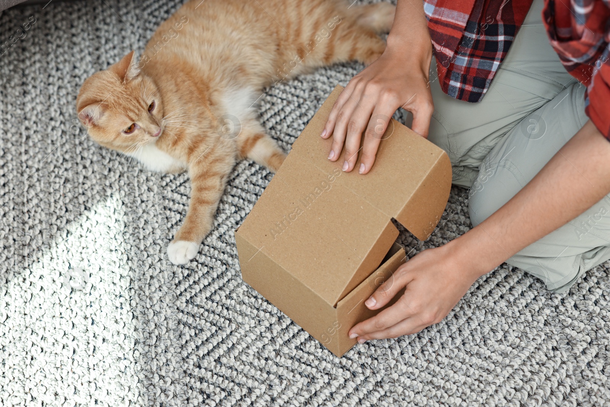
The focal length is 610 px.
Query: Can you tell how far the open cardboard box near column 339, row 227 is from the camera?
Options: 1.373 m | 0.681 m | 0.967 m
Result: 0.681 m
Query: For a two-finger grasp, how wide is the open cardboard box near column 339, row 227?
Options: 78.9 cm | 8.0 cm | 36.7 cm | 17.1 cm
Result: 17.1 cm
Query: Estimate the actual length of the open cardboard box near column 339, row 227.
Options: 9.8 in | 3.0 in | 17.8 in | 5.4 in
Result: 9.8 in
